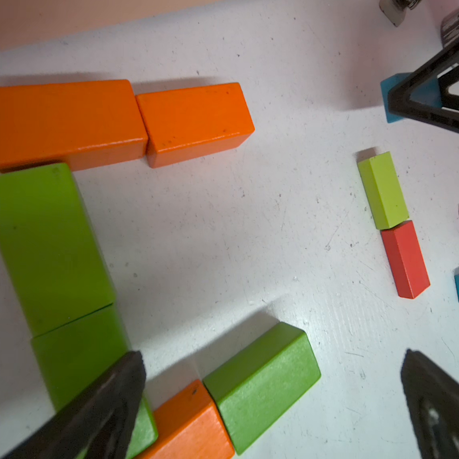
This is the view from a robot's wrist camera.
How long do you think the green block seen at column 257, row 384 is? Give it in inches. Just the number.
2
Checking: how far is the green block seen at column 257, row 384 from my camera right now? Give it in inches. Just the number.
6
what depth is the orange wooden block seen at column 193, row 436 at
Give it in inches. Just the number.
5
